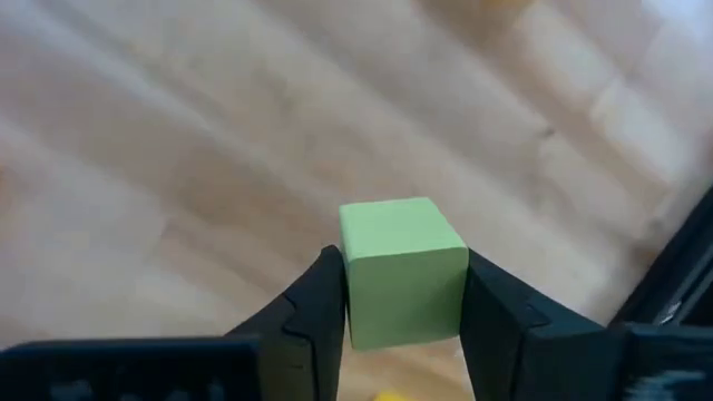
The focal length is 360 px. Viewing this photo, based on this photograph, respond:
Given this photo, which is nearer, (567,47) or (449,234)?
(449,234)

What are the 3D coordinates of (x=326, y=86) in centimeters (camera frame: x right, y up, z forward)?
(-1.7, 5.3, 16.3)

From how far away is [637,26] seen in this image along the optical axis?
0.193 m

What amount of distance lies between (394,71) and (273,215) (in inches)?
3.48

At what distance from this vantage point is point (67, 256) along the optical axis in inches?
6.05

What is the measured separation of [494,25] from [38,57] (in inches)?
7.64

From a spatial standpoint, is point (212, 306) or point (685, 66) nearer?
point (212, 306)

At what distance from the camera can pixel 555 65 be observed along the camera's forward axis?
0.187m

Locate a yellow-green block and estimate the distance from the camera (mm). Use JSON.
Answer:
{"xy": [402, 271], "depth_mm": 85}

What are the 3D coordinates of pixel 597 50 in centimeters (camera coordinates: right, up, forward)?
(12.4, 8.1, 19.0)

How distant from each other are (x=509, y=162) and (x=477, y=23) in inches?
2.82

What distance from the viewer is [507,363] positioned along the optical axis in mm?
65

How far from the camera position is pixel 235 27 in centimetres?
14.9

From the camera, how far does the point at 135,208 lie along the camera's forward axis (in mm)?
156

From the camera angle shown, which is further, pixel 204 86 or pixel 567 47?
pixel 567 47

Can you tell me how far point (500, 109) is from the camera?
185 millimetres

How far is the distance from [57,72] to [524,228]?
0.230 m

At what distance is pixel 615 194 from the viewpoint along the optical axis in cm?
21.5
